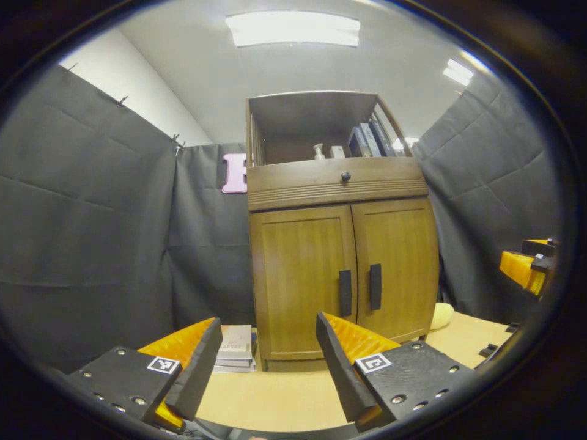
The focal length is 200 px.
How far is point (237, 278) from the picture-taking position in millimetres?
1127

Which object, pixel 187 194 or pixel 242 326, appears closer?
pixel 242 326

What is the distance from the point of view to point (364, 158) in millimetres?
602

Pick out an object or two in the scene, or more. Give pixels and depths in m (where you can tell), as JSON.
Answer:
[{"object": "pale wooden table", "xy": [298, 396]}, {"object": "brown wooden double-door shoe cabinet", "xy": [343, 278], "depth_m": 0.488}]

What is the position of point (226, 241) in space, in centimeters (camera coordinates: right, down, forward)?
(-42.2, 15.3, 117.9)

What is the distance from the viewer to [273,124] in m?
0.95

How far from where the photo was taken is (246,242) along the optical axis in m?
1.21

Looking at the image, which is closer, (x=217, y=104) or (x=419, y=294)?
(x=419, y=294)

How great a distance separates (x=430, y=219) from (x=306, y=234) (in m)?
0.41

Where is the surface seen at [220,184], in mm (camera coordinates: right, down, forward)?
(-517, -295, 1308)

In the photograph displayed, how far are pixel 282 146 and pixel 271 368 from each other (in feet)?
3.82

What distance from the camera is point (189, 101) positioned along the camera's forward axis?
6.183ft

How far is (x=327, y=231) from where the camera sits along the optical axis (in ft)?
1.78

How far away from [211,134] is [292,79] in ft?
5.28

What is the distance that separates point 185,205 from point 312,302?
1105 mm

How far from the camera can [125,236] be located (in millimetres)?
750

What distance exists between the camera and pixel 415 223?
0.52m

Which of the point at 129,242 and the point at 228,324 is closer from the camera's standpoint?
the point at 129,242
